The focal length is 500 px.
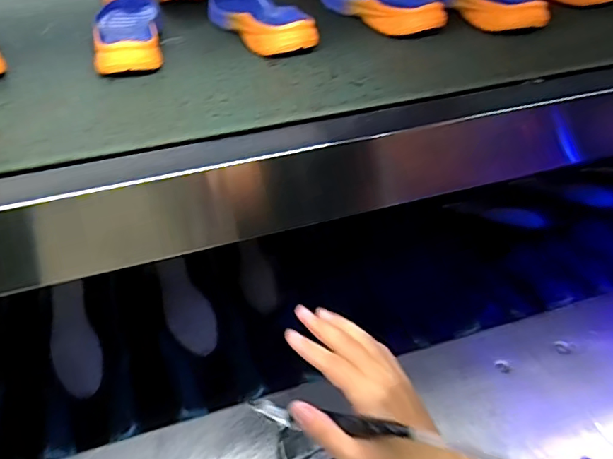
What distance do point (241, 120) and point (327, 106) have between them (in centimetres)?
9.2

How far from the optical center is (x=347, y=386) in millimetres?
395

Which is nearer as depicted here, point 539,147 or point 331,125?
point 331,125

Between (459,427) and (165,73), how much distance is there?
0.595 m

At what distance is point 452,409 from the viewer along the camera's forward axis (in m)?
0.765

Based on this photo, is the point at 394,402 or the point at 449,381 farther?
the point at 449,381

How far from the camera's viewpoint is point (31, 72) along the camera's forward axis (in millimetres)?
535

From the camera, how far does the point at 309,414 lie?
394 millimetres

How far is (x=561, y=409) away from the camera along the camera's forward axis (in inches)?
31.51

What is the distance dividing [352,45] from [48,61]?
394 mm

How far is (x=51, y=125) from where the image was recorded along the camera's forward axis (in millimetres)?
450

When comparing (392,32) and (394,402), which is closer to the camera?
(394,402)

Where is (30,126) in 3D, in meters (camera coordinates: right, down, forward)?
(-0.271, -0.100, 0.444)

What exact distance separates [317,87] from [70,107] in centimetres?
27.1

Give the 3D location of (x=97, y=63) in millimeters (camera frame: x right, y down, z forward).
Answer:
(-238, -190, 525)

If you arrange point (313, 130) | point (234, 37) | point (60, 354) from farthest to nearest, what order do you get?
point (60, 354) > point (234, 37) > point (313, 130)

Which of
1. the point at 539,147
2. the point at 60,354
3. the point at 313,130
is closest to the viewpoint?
the point at 313,130

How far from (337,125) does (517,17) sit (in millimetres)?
385

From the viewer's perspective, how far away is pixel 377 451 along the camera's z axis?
38.4cm

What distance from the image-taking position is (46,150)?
0.419 metres

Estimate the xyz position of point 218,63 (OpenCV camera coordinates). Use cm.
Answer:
(-10.8, -20.6, 59.1)

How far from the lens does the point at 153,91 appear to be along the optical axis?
51.9 cm

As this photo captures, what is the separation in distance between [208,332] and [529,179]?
69.1cm
